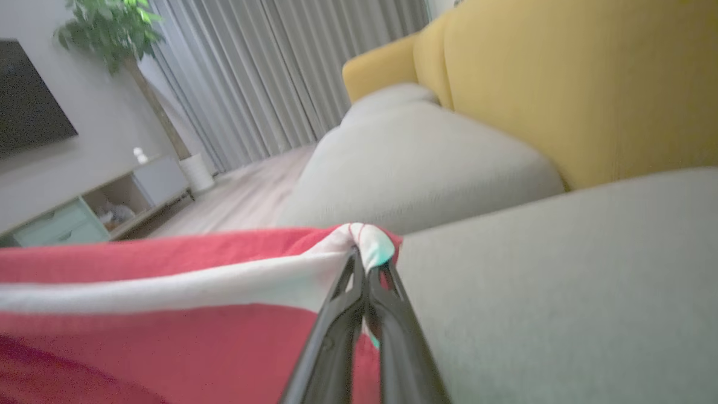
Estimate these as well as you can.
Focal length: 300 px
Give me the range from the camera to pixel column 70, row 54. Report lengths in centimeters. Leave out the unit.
248.7
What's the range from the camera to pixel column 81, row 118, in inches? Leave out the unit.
95.3
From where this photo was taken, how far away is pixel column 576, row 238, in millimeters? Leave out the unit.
243
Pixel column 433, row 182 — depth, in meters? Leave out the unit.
0.530
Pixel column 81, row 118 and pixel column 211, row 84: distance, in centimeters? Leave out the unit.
139.1
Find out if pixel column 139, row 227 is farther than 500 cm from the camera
No
